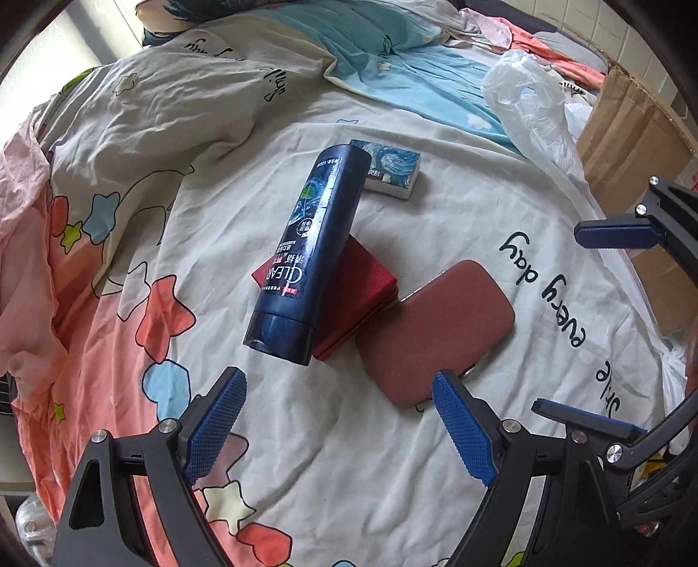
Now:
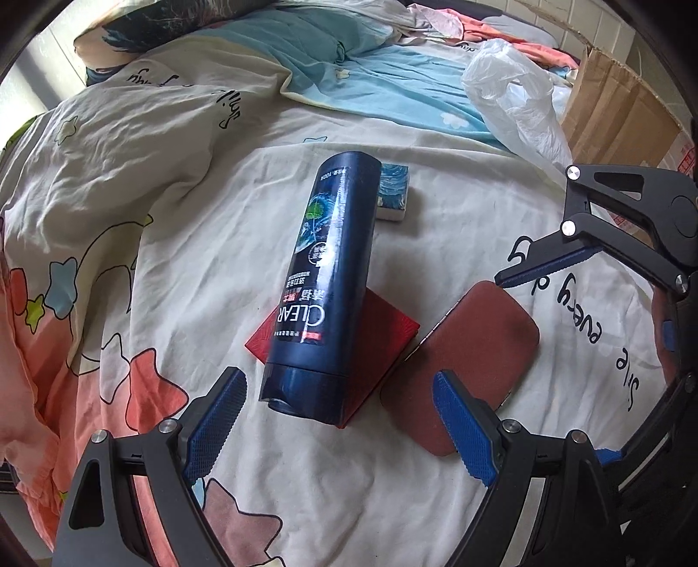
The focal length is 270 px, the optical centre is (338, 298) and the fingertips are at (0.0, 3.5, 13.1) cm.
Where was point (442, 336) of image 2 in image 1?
[420, 299]
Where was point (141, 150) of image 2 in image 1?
[192, 110]
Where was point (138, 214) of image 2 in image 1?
[181, 164]
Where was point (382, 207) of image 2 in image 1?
[389, 184]
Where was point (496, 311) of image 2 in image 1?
[475, 288]
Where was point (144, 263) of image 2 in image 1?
[180, 205]
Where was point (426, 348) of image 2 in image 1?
[403, 306]
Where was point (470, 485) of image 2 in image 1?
[424, 445]
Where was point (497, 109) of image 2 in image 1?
[512, 114]
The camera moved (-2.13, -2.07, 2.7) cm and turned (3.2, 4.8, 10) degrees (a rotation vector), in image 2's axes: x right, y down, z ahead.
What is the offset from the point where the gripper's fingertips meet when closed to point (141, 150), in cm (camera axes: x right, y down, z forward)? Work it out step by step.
In image 1: (192, 110)
Lens distortion: too large to triangulate
Depth by eye ≈ 16.4 cm
Right of the camera ≈ -17.6 cm
Down from the camera ≈ -13.2 cm
From the fingertips = (right, down, depth) − fingertips = (-17.6, -13.2, 16.4) − (0.0, 3.5, 13.1) = (-17.6, -16.7, 3.3) cm
Between the fingers? no
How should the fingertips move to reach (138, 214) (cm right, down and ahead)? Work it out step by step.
In image 1: (181, 164)
Lens distortion: too large to triangulate
Depth by eye ≈ 20.8 cm
Right of the camera ≈ -20.4 cm
Down from the camera ≈ -8.5 cm
From the fingertips = (right, down, depth) − fingertips = (-20.4, -8.5, 20.8) − (0.0, 3.5, 13.1) = (-20.4, -12.0, 7.7) cm
Between the fingers? no
